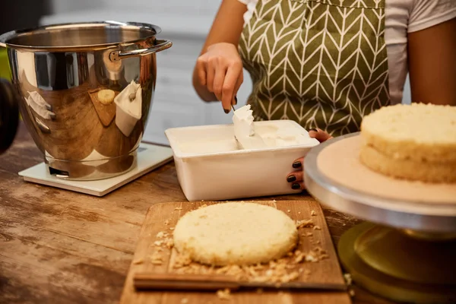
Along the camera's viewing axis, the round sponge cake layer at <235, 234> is 0.99 m out.
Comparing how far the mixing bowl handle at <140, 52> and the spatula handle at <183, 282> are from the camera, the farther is the mixing bowl handle.
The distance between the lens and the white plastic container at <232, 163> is 1.13 m.
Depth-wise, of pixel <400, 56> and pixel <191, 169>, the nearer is pixel <191, 169>.
